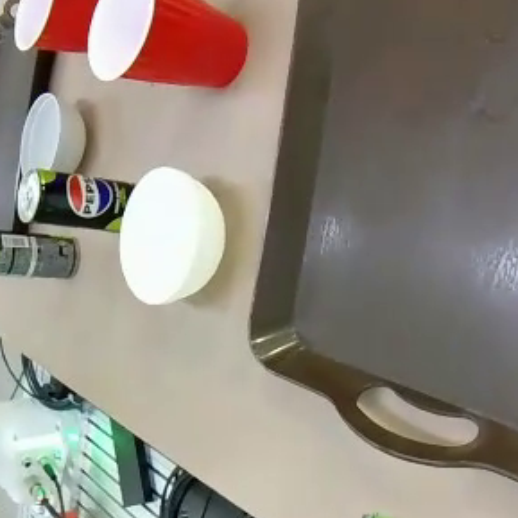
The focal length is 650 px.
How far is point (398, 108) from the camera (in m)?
0.376
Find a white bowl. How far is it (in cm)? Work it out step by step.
Location: (172, 233)
Endpoints: (172, 169), (172, 302)
Apparent span = 302 - 169 = 133 px
Real span ~ 10.6 cm
Distance = focal length * real span / apparent span = 650 * 10.6 / 133 = 51.8 cm
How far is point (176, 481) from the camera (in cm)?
80.4
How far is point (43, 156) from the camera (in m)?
0.734
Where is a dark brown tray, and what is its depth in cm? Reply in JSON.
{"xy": [479, 244], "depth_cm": 33.6}
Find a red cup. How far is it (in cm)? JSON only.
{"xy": [156, 33], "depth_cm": 43.9}
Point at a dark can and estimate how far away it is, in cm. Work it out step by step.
Location: (49, 198)
Endpoints: (71, 224), (76, 174)
Apparent span = sqrt((76 - 71)**2 + (224 - 174)**2) = 50 px
Real span ~ 4.7 cm
Distance = focal length * real span / apparent span = 650 * 4.7 / 50 = 61.1 cm
